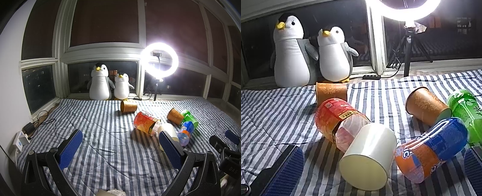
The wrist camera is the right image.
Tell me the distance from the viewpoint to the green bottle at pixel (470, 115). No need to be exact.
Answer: I'd say 343 millimetres.
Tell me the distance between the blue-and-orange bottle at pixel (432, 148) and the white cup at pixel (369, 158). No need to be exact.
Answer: That's roughly 94 millimetres.
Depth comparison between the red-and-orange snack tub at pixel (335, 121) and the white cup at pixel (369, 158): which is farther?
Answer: The red-and-orange snack tub is more distant.
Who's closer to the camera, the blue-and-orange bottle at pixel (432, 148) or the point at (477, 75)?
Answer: Pretty sure it's the blue-and-orange bottle at pixel (432, 148).
